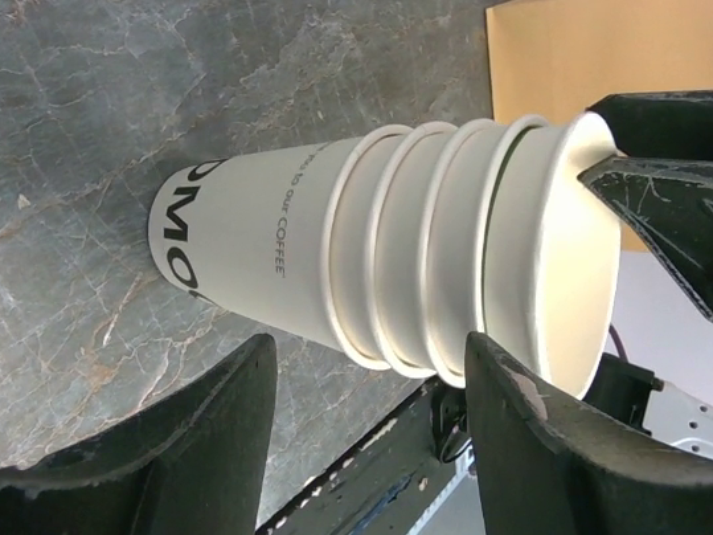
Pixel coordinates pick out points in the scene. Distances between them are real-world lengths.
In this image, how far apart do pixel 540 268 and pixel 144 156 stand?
0.18 m

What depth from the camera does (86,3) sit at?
219 mm

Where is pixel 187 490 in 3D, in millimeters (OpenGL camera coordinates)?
(-23, -31, -79)

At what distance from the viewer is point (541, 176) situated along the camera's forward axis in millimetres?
147

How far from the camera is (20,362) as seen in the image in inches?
8.56

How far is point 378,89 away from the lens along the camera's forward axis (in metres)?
0.37

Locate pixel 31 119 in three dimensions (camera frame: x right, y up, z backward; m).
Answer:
(-0.117, 0.053, -0.209)

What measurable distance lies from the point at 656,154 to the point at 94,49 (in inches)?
8.53

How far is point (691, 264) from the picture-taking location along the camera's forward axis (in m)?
0.20

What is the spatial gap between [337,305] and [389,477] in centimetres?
31.1

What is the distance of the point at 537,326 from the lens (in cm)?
14.1

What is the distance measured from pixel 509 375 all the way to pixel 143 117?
0.20 meters

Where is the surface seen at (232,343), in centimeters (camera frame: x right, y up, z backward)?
(-6.5, -4.0, -30.1)

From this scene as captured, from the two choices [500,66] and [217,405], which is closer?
[217,405]

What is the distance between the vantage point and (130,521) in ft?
0.20

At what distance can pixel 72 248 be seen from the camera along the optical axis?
228 mm

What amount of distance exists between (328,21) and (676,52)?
25.9 centimetres

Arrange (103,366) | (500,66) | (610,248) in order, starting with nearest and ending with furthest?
(610,248), (103,366), (500,66)

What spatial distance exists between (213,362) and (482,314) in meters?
0.18

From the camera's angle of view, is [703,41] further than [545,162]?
Yes

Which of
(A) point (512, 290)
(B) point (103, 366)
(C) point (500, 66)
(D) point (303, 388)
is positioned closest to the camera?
(A) point (512, 290)

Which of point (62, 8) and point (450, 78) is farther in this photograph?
point (450, 78)

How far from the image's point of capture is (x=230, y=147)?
283 mm
